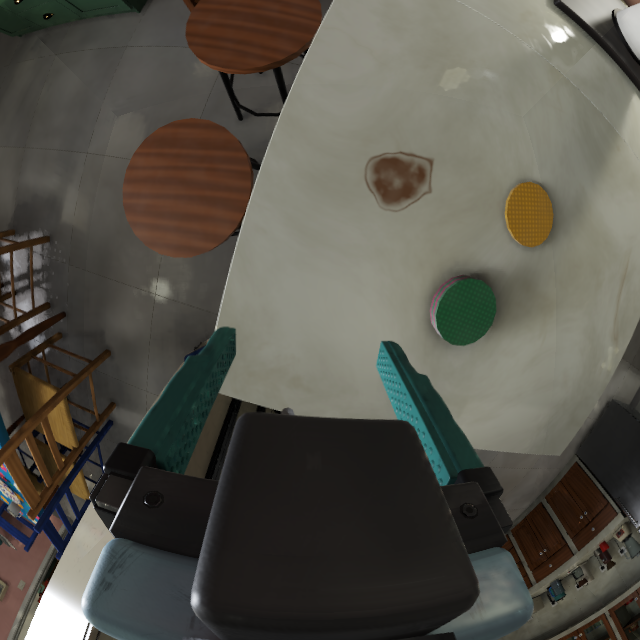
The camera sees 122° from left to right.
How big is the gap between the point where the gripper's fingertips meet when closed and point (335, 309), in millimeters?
194

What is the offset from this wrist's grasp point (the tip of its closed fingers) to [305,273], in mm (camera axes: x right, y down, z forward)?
(-10, -69, 174)

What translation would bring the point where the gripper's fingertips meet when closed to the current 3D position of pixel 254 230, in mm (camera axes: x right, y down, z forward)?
(-67, -116, 154)

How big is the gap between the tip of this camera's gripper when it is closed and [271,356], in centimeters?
21.9

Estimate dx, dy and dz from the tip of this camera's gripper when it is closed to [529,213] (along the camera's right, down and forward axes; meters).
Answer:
(0.285, -0.157, 0.147)

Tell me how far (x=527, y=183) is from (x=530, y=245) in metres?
0.084

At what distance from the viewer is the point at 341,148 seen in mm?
292

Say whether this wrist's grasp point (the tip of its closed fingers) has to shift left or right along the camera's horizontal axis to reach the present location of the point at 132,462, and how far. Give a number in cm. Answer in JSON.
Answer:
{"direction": "left", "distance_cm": 4.2}

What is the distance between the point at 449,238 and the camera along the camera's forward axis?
1.086 ft

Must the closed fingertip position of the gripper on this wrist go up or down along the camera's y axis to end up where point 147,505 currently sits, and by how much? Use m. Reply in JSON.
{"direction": "down", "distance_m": 0.021}

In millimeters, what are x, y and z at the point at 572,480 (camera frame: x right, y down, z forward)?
(2379, 1512, 1832)

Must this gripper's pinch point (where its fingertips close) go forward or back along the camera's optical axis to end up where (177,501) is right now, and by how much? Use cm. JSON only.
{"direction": "back", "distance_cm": 12.0}

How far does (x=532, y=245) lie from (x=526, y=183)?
85mm

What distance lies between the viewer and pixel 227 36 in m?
0.436

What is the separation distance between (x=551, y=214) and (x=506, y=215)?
0.280ft

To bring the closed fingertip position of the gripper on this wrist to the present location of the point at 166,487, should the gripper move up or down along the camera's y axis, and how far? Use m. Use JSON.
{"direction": "down", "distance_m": 0.019}

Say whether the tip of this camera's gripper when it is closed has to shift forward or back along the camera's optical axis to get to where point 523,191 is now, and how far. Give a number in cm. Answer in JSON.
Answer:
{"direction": "forward", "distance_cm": 13.6}

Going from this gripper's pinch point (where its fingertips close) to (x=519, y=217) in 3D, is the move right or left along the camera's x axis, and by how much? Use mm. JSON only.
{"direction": "right", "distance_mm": 267}

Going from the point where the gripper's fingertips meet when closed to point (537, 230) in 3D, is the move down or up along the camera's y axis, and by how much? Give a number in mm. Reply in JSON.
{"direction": "up", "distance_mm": 138}

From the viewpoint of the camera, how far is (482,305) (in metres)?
0.342
